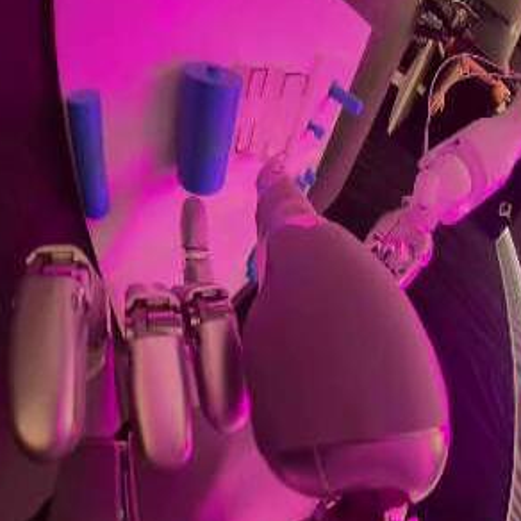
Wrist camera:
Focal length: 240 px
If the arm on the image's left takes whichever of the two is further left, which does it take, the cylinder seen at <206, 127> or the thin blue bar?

the thin blue bar

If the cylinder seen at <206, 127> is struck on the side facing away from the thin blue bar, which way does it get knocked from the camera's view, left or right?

left

